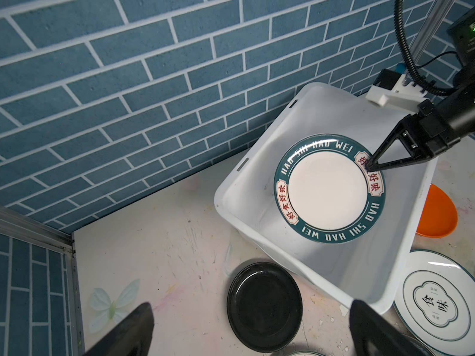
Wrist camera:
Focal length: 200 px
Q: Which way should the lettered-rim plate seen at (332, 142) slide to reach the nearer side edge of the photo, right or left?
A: Right
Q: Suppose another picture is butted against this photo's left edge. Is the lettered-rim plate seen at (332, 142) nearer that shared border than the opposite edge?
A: No
